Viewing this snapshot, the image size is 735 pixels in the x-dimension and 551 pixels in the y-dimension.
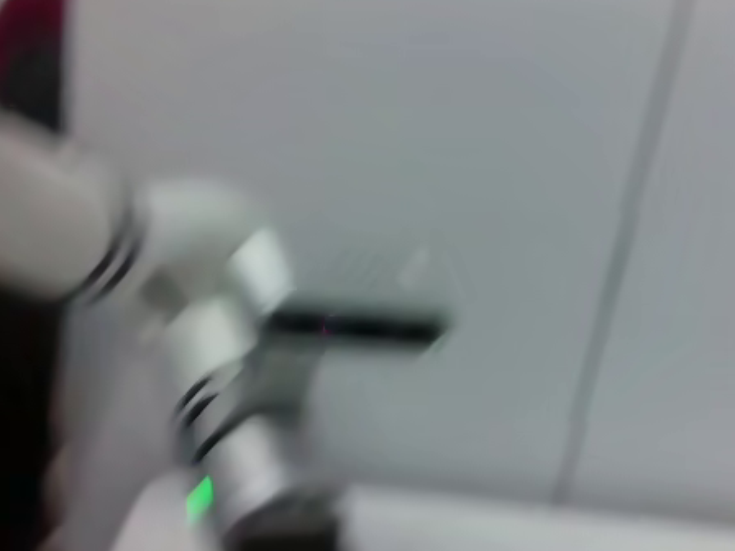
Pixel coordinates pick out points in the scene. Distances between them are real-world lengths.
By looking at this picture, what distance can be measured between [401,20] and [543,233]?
177 millimetres

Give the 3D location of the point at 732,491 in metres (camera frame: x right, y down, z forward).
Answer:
(0.286, 0.170, 0.763)

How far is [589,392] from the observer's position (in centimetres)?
74.6

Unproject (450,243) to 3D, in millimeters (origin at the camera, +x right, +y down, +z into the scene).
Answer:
(59, -23, 707)

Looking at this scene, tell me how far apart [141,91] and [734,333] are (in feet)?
1.48

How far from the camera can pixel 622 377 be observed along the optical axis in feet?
2.42

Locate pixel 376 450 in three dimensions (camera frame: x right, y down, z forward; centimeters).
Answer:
(0.7, 13.8, 78.0)

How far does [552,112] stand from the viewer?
0.66m

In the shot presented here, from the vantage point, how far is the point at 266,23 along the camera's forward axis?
656mm

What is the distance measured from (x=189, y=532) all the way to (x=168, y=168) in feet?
0.82

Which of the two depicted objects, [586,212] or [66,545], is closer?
[586,212]

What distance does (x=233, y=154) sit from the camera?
2.289 ft

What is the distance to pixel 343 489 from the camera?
0.72 metres

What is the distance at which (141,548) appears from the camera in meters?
0.65

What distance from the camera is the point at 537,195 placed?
0.69m

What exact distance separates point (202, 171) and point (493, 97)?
208 millimetres

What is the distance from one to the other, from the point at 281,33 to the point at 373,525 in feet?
1.11

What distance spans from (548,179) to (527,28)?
10.3cm

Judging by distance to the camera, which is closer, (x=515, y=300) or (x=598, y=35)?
(x=598, y=35)

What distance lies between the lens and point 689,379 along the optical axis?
2.400ft

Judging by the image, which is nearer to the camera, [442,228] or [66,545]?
[442,228]
